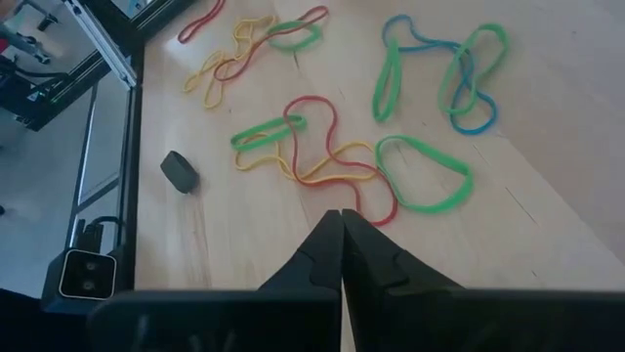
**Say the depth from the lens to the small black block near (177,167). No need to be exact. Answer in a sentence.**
The small black block near (177,167) lies at roughly 31 cm from the camera.

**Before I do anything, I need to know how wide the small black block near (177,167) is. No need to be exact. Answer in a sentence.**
The width across the small black block near (177,167) works out to 2 cm.

